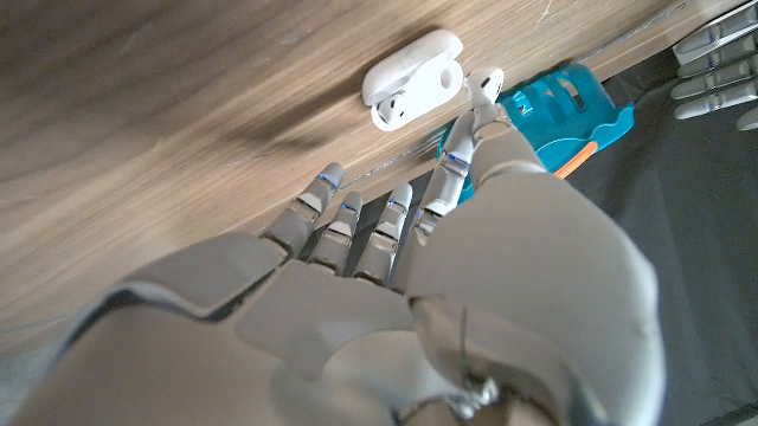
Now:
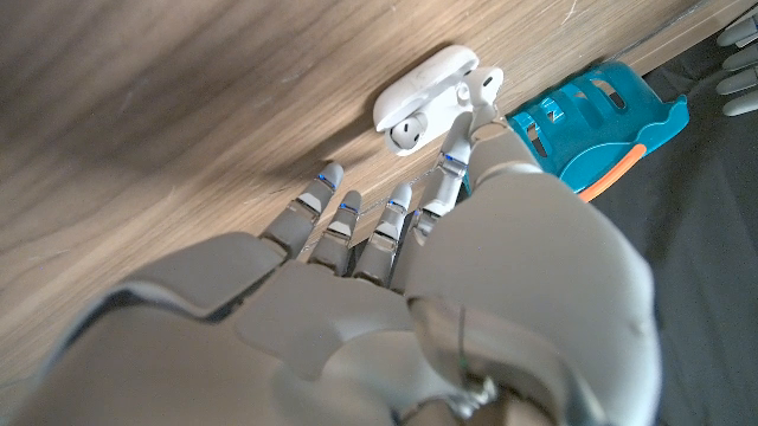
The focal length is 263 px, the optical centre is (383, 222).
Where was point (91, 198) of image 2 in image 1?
[74, 141]
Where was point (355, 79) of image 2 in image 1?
[350, 50]
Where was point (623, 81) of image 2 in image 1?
[585, 84]
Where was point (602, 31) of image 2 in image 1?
[570, 34]
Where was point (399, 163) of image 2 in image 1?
[381, 140]
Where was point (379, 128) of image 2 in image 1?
[367, 102]
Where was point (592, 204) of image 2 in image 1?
hidden
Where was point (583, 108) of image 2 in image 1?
[549, 105]
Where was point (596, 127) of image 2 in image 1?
[559, 123]
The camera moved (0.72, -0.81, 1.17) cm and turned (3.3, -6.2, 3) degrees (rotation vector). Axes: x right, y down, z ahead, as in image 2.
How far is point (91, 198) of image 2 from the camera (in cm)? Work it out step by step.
Match in image 1: (74, 141)
Lens distortion: small
Without the rotation = (74, 141) rotated by (-3.3, 6.2, -3) degrees = (135, 179)
Shift in x = 135 - 91 = 44 px
Pixels from centre = 135 - 383 = -248 px
Depth = (focal length × move right - pixels from centre × move ahead) / shift = (263 × 0.72 - (-248) × 1.17) / 44 = (189.36 - (-290.16)) / 44 = 479.52 / 44 = 10.9 cm
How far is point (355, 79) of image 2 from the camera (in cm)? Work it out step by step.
Match in image 1: (350, 50)
Lens distortion: small, but non-square pixels can throw off triangulation
Estimated depth ≈ 12.4 cm
